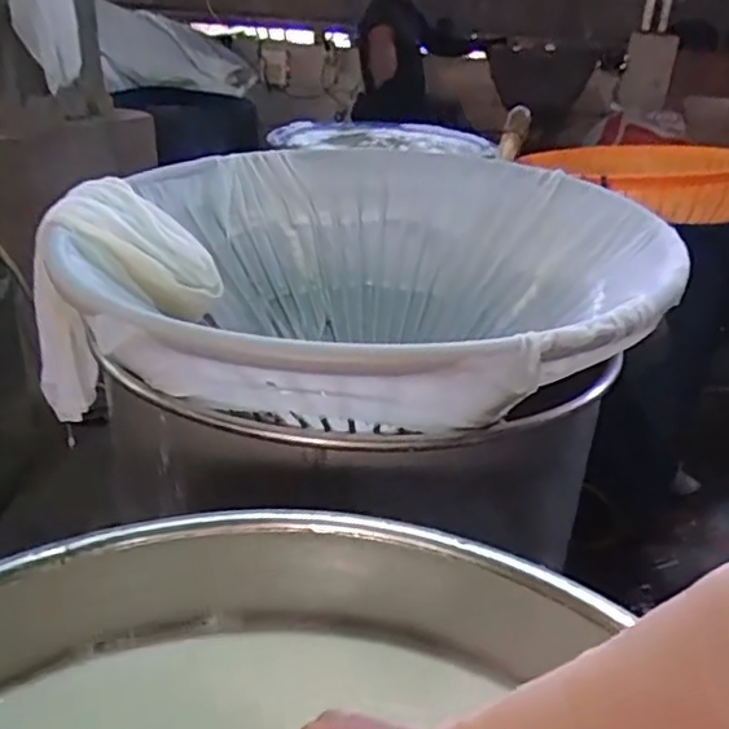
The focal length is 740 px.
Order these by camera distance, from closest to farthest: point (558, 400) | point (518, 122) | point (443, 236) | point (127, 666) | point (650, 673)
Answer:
point (650, 673) < point (127, 666) < point (558, 400) < point (443, 236) < point (518, 122)

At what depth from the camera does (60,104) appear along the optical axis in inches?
77.97

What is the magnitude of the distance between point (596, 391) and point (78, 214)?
744 millimetres

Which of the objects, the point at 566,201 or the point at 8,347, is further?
the point at 8,347

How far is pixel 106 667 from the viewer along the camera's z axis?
2.235ft

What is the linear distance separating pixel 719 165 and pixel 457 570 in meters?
1.222

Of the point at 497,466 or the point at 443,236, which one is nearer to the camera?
the point at 497,466

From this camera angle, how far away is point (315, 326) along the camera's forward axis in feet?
4.781

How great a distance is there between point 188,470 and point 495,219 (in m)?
0.785

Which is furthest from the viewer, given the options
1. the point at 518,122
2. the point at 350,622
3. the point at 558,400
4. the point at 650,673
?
the point at 518,122

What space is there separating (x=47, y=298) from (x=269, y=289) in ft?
1.333

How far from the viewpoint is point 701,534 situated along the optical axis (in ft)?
6.419

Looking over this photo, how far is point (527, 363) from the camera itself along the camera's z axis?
75.9 centimetres

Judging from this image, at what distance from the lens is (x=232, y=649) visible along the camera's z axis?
2.366ft

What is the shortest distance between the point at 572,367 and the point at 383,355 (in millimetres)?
275

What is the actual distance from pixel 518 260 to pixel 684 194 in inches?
17.13

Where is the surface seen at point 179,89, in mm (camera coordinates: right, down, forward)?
(-664, -985, 2697)

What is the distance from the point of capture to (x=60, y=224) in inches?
40.25

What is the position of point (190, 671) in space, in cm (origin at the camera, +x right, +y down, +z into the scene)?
(-16.2, 28.7, 69.6)

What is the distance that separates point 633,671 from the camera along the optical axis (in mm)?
395

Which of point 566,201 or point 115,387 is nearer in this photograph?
point 115,387

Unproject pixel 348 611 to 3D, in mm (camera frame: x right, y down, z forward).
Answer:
(-16, 252, 757)

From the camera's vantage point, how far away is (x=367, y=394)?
2.605 ft
